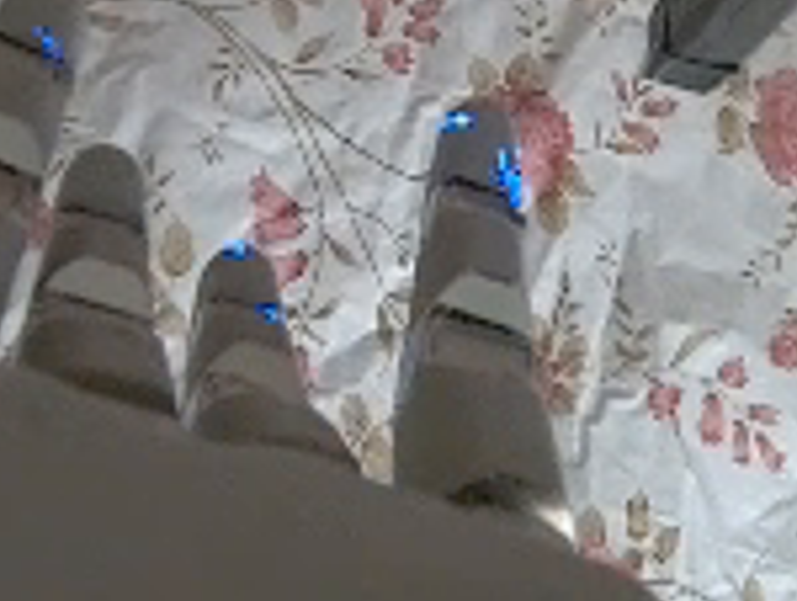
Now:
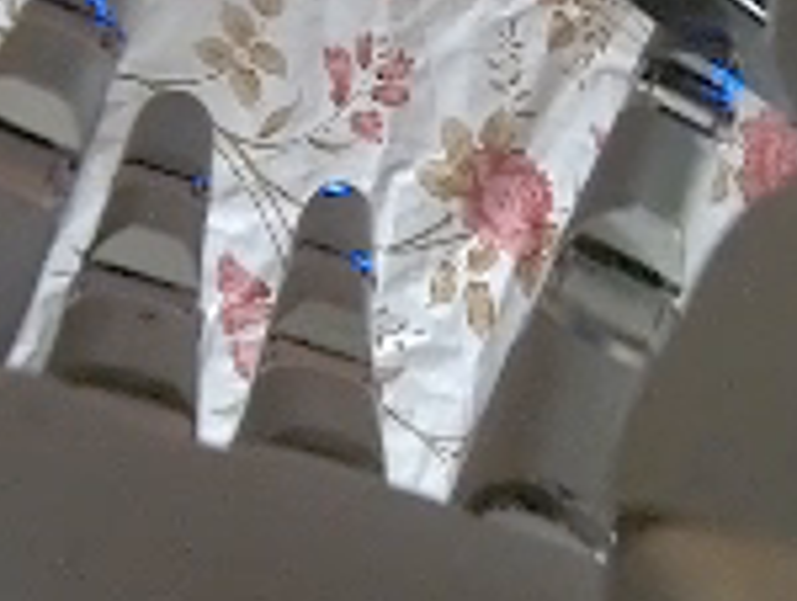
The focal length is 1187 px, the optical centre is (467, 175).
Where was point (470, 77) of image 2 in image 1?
[497, 20]
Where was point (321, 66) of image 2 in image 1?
[356, 0]
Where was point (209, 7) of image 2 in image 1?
out of view
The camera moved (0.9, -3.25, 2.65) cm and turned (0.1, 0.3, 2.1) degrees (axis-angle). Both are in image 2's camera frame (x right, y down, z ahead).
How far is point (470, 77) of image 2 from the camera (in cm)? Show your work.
Same point in image 1: (497, 20)
Lens distortion: small, but non-square pixels can throw off triangulation
Depth by eye ≈ 66.2 cm
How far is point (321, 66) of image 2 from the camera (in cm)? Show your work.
Same point in image 1: (356, 0)
Lens distortion: small, but non-square pixels can throw off triangulation
Depth by eye ≈ 62.5 cm
